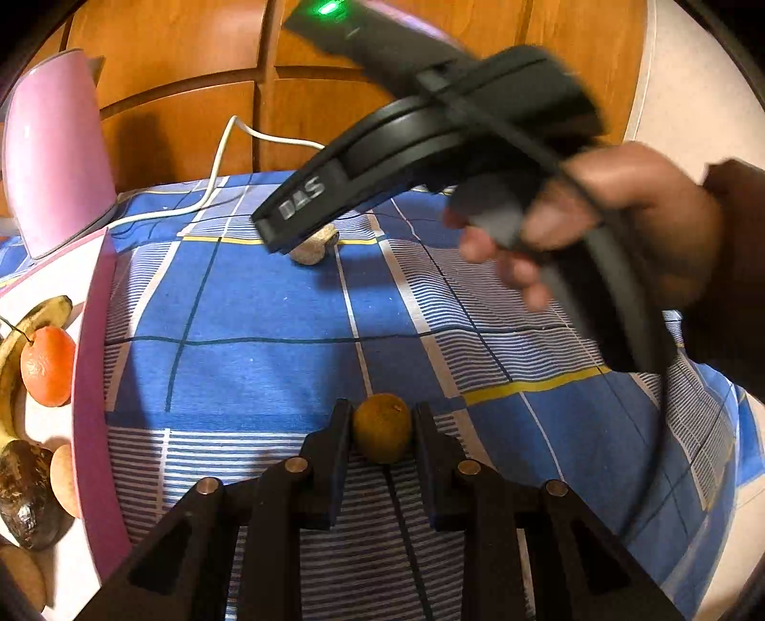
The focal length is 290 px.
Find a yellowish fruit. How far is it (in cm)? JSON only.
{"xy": [381, 419], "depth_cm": 10.3}
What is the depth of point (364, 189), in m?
0.076
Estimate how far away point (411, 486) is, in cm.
10.2
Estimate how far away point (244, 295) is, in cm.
16.4
